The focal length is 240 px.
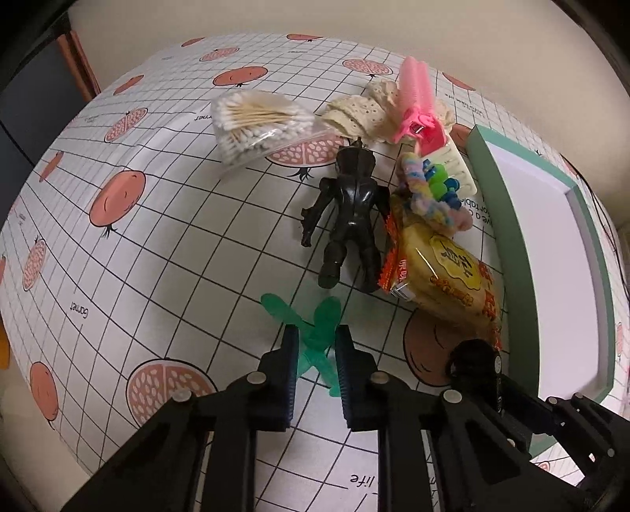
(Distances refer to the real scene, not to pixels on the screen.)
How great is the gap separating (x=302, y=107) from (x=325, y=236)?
108mm

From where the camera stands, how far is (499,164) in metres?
0.187

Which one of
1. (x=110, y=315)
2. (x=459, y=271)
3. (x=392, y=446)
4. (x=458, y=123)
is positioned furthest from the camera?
(x=458, y=123)

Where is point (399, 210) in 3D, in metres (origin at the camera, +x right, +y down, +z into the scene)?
(0.044, -0.031, 0.115)

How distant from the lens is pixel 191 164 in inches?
6.67

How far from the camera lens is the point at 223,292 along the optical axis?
136 millimetres

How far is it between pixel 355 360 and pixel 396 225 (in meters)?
0.066

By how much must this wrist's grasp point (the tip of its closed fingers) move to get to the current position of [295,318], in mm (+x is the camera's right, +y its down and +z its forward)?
(-10, -8, 1)

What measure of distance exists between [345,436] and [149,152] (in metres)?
0.283

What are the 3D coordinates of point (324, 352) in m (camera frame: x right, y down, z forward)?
(0.006, 0.044, 0.125)

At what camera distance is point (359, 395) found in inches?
2.80

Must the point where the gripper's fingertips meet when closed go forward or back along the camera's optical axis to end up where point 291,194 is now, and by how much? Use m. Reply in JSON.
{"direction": "forward", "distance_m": 0.029}

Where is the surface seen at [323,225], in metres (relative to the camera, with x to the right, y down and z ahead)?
(0.006, -0.029, 0.152)

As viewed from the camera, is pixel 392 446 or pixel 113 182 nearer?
pixel 392 446

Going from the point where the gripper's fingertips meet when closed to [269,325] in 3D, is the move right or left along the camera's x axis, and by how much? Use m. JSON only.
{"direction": "left", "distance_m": 0.024}

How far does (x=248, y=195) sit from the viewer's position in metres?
0.159

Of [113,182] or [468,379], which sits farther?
[113,182]

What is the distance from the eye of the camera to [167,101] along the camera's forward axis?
210 millimetres

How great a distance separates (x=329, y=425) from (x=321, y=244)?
0.107 metres

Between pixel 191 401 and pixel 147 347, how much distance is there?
0.087 m

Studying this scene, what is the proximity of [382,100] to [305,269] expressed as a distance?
0.141 metres

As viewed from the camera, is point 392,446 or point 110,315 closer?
point 392,446

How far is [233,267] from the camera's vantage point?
14.1 centimetres

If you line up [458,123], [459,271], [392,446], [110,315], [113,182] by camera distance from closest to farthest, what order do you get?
[392,446], [459,271], [110,315], [113,182], [458,123]

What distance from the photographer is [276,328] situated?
13.0cm

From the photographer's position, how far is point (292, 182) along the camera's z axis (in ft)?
0.537

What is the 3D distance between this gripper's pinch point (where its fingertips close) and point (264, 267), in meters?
0.048
